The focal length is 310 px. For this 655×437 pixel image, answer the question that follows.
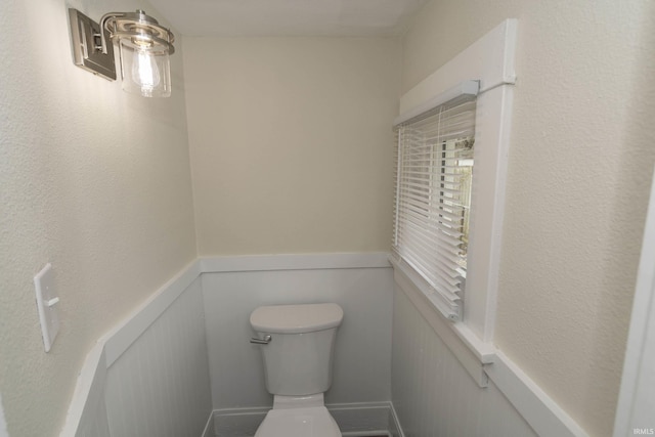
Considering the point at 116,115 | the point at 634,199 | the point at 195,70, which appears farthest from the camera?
the point at 195,70

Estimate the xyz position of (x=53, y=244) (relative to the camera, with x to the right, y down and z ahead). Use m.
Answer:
(-0.58, 0.05, 0.65)

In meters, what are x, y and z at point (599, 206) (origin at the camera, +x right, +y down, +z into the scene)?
(0.46, -0.02, 0.52)

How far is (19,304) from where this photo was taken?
0.52m

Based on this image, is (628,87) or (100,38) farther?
(100,38)

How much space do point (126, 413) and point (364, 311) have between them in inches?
45.3

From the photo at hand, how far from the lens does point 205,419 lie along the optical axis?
5.41 ft

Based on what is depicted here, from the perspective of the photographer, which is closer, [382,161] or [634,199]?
[634,199]

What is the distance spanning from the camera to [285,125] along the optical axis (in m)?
1.54

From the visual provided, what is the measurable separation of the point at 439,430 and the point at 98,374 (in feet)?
3.77

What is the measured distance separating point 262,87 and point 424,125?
0.80m

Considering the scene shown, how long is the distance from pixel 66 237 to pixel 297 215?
40.5 inches

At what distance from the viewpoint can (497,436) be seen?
802 mm

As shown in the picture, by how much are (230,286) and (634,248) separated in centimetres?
159

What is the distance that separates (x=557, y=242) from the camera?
0.61 m

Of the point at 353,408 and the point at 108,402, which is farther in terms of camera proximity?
the point at 353,408

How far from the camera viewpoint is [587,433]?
21.9 inches

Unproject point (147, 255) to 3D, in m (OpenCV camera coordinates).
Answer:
(-0.65, 0.13, 1.11)

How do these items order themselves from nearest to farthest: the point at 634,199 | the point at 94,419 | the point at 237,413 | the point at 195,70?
the point at 634,199
the point at 94,419
the point at 195,70
the point at 237,413

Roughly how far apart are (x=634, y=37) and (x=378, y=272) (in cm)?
138

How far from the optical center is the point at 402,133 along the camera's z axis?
145 cm

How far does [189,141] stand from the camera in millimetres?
1534

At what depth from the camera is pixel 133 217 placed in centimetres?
102
